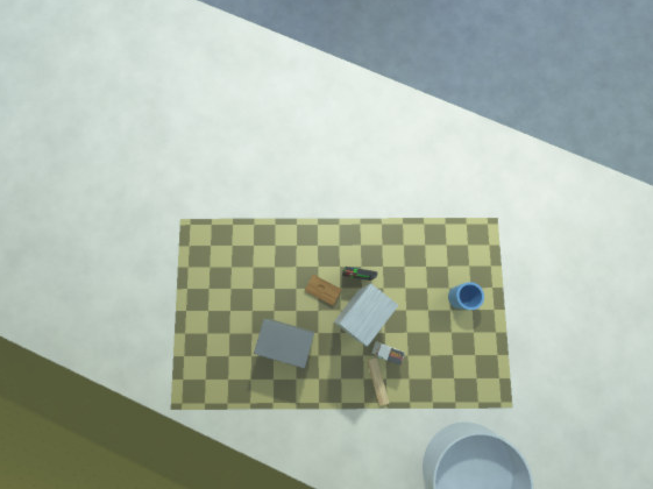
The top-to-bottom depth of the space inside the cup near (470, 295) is 0.051 m.
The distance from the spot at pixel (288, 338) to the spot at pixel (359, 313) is 0.142 m.
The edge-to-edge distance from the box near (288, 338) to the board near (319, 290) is 0.058 m.
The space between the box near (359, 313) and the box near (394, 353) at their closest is 0.031 m.
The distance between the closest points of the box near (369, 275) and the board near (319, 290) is 0.023 m.
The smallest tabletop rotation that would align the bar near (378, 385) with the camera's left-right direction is 75 degrees.
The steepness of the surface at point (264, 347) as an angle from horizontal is 0 degrees.
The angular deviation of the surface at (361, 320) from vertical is 90 degrees.
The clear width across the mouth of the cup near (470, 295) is 0.040 m.
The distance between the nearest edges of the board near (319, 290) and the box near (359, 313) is 0.019 m.
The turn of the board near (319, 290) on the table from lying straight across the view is 27 degrees.
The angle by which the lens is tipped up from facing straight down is 10 degrees.
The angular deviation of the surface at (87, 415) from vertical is 0 degrees.
